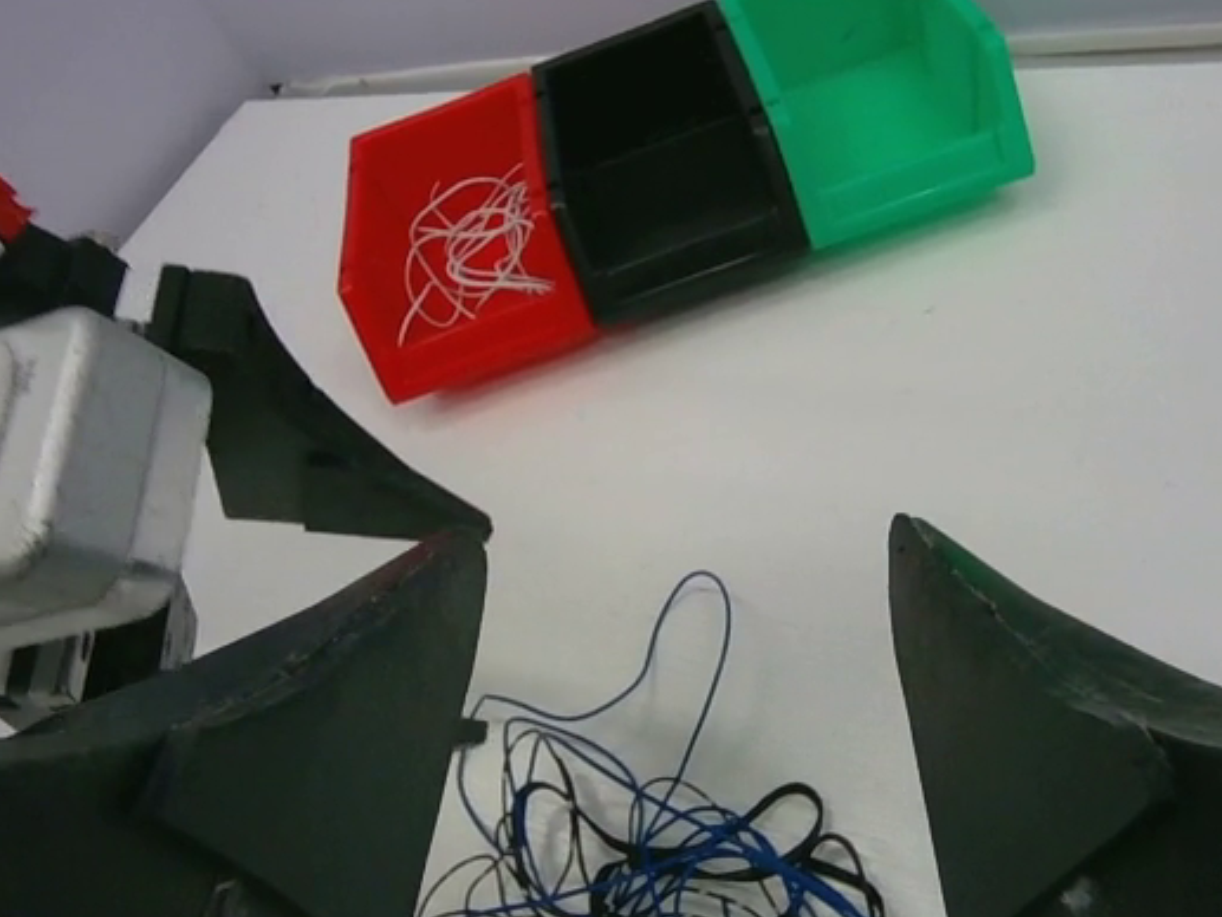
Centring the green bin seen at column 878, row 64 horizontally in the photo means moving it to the left.
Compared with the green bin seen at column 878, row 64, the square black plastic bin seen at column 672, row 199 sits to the left in the photo.
